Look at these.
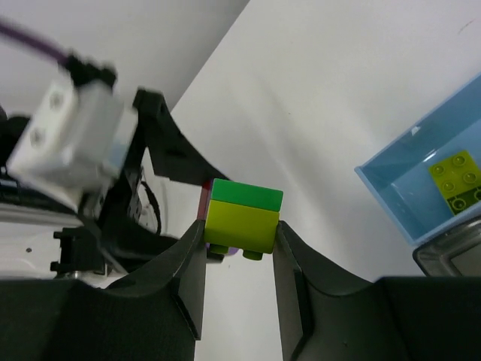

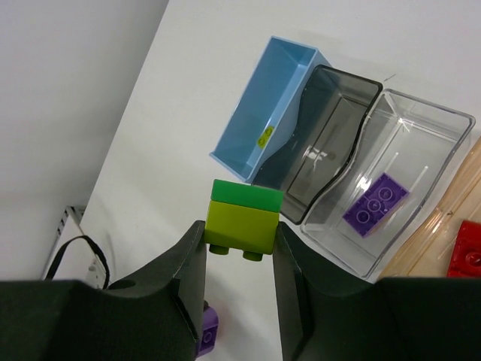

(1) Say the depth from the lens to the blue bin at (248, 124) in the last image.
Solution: 0.404 meters
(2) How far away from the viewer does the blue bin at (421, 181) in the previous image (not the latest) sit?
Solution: 0.275 meters
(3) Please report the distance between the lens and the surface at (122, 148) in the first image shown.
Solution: 0.170 meters
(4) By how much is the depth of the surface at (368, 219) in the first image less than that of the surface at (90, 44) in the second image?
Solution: 0.372 meters
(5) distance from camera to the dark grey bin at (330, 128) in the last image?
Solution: 0.370 meters
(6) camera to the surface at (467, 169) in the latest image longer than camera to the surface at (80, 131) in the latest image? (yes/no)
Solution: no
